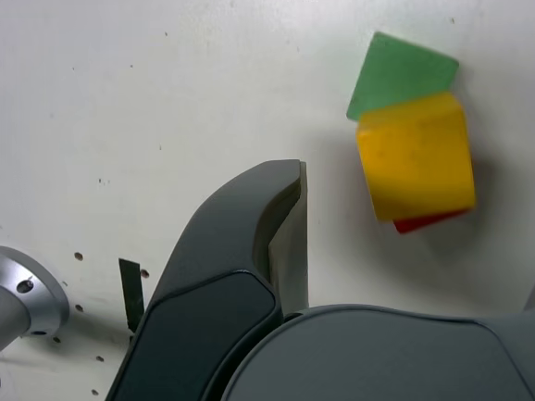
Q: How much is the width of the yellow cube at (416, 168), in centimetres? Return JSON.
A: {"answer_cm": 4.6}
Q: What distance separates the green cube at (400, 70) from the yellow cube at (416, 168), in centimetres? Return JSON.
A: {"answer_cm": 6.4}
